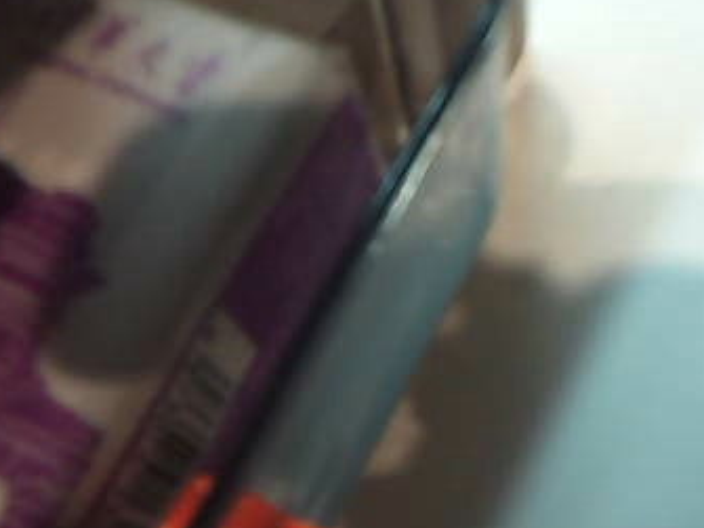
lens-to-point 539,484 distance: 19.7 cm
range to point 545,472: 19.8 cm
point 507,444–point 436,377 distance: 2.2 cm
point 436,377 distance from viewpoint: 21.0 cm
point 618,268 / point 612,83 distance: 4.9 cm
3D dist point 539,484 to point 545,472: 0.3 cm
